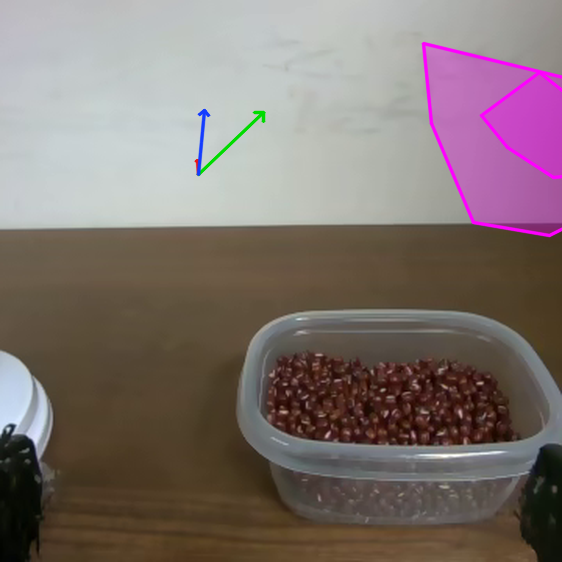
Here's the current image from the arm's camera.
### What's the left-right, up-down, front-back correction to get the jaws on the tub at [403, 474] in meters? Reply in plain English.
0.050 m right, 0.099 m down and 0.095 m forward in the gripper frame.

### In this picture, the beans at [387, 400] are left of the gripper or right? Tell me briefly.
Right!

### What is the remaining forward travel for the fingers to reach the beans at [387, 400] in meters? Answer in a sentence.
That'd be 0.158 m.

